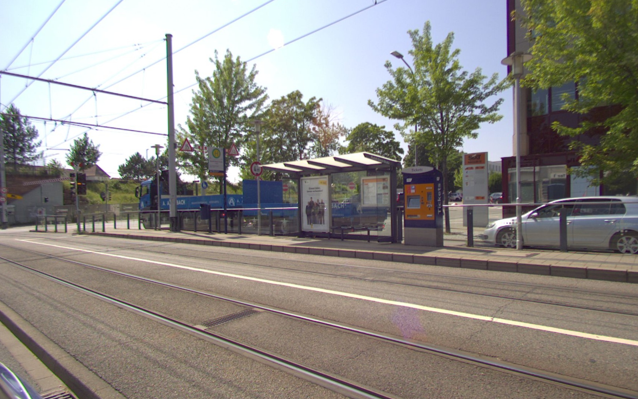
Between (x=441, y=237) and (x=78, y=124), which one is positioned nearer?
(x=441, y=237)

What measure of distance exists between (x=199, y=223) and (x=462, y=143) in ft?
44.3

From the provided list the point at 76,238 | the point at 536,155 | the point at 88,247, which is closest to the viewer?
the point at 88,247

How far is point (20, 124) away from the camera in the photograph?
47243 millimetres

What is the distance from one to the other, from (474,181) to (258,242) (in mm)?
11881

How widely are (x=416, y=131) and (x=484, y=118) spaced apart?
2.63 metres

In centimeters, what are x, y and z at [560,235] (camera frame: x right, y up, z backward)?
(620, -90, -954)

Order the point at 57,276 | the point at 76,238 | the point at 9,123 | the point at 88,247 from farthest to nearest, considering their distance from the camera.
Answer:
the point at 9,123, the point at 76,238, the point at 88,247, the point at 57,276

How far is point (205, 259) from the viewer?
9.30 m

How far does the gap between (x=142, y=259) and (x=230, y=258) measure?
2282mm

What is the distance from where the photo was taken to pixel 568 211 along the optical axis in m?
9.66

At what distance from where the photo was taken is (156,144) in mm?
20491

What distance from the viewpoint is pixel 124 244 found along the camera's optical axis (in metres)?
14.3

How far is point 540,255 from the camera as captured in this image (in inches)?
276

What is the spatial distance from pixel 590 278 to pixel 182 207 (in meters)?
19.0

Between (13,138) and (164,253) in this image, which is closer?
(164,253)

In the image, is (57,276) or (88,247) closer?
(57,276)

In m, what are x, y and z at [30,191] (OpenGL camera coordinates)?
(-33.45, 0.83, -43.72)

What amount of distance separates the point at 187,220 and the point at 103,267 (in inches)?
484

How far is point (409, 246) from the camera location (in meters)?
8.60

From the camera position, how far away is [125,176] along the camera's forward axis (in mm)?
67309

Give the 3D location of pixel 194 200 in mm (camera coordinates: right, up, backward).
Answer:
(-6615, -54, -19940)

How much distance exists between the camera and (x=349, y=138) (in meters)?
55.9
